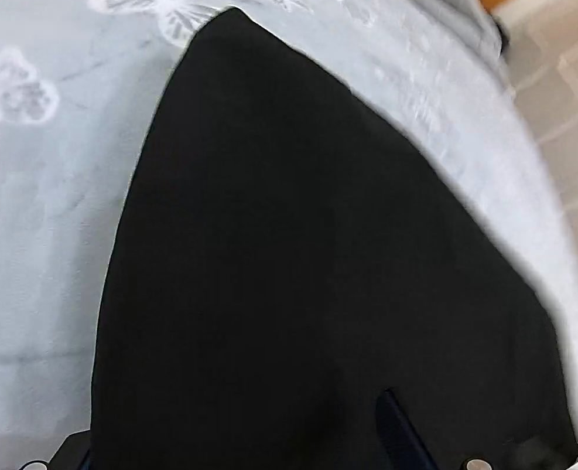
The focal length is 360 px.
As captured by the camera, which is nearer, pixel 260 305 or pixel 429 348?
pixel 260 305

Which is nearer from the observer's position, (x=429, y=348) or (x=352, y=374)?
(x=352, y=374)

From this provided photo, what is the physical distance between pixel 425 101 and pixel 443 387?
13.03 inches

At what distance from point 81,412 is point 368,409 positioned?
0.369 feet

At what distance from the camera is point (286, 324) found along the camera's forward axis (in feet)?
0.445

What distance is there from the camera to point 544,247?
504 mm

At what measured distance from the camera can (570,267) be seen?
0.655m

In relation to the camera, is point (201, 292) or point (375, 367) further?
point (375, 367)

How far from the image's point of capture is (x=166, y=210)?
0.122 m

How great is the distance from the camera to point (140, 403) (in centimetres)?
9.2

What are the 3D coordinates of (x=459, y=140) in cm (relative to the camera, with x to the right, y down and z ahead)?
(20.7, -12.1, 40.0)

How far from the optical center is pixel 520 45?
1.691 m

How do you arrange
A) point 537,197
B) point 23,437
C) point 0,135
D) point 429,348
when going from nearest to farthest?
point 23,437 < point 0,135 < point 429,348 < point 537,197

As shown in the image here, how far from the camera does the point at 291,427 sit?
0.393ft

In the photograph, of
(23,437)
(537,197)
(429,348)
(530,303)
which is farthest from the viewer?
(537,197)

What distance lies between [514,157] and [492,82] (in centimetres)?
54.7

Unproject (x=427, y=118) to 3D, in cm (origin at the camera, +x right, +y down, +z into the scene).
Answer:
(14.9, -13.0, 36.0)

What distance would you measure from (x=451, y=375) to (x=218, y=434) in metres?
0.136

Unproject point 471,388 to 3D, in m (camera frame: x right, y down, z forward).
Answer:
(0.109, 0.084, 0.181)

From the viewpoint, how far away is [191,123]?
0.139 meters

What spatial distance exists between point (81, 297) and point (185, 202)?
49 mm

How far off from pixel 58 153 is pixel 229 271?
0.084m

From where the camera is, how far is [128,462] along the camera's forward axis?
3.16 inches
